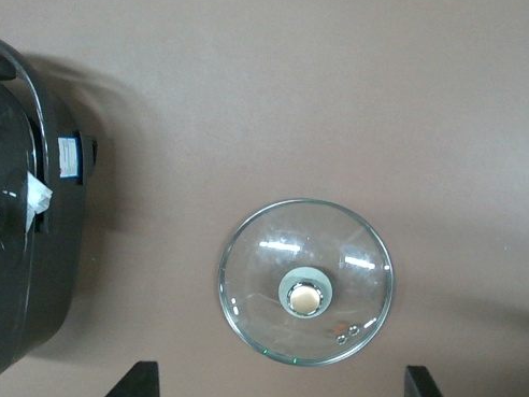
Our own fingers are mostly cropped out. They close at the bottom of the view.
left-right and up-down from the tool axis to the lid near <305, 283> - 6 millimeters to the right, then 36 millimeters down.
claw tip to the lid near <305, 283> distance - 364 millimeters.
